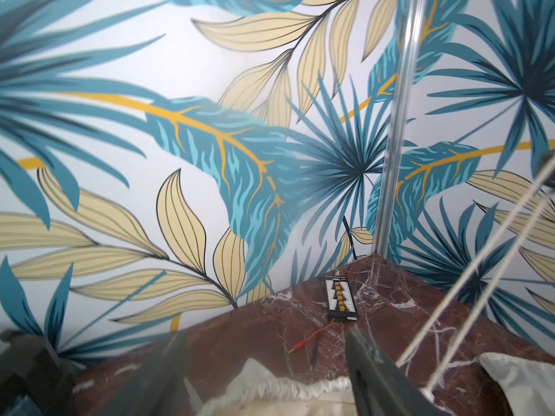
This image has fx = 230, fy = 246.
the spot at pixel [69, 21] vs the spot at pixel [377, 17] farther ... the spot at pixel [377, 17]
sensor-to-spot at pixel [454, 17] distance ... 23 inches
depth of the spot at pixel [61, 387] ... 12 inches
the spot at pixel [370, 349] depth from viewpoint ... 3 inches
